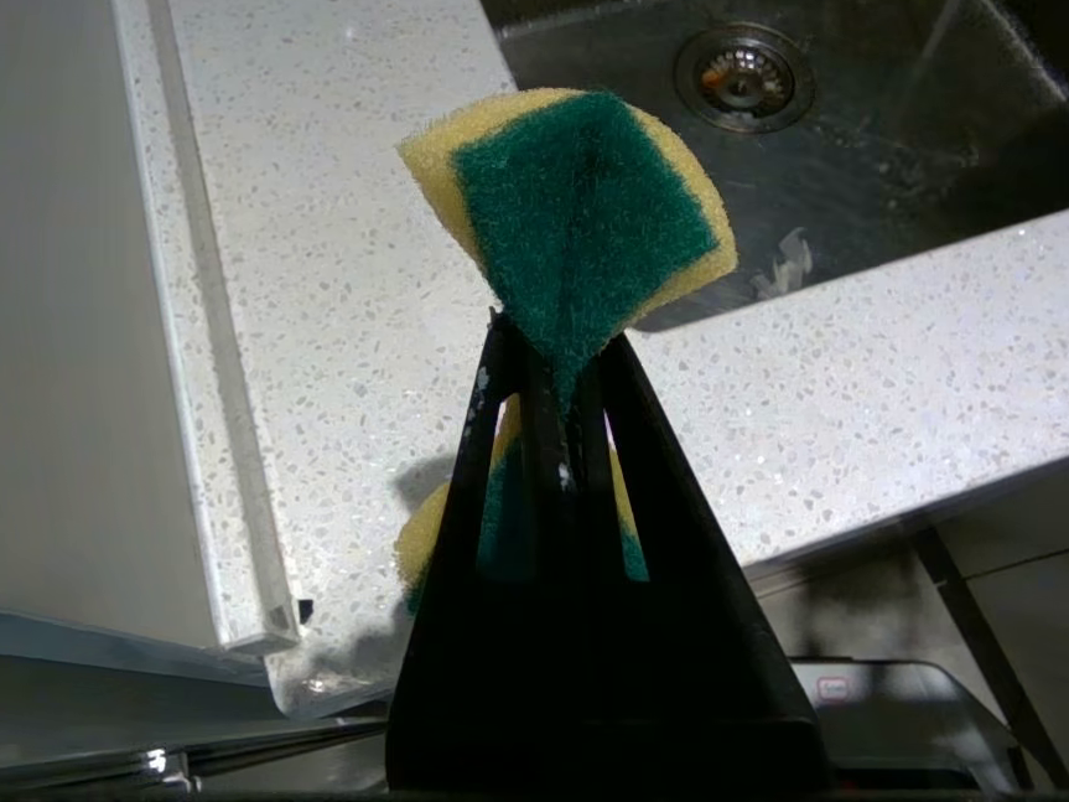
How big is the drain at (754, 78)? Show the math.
Physical size ≈ 11.1 cm
Opposite edges: (675, 78), (813, 78)
Size in the image = 813 - 675 = 138 px
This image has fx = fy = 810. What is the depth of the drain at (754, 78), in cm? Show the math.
Depth = focal length · physical size / size in the image = 810 · 11.1 / 138 = 65.2 cm
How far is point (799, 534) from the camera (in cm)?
26.6
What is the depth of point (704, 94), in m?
0.648
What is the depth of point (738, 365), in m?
0.295
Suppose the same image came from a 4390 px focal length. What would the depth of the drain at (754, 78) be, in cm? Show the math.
Depth = focal length · physical size / size in the image = 4390 · 11.1 / 138 = 353.1 cm
